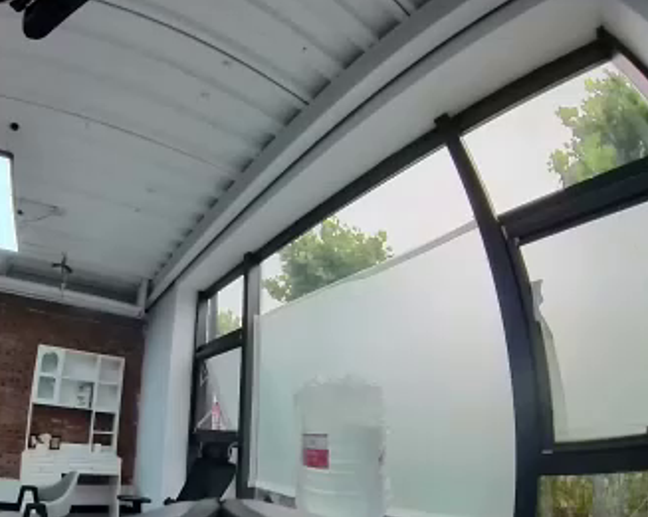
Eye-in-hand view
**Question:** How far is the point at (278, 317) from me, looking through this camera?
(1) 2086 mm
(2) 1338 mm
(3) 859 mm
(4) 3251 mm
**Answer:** 1

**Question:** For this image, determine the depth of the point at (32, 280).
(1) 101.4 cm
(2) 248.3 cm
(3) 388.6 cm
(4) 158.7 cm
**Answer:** 2

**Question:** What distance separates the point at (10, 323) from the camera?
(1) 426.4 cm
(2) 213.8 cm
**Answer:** 2

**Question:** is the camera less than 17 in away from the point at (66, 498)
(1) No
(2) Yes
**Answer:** 1

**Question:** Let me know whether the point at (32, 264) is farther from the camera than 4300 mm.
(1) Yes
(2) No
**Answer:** 2

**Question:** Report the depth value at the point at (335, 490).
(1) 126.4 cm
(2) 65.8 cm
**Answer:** 2

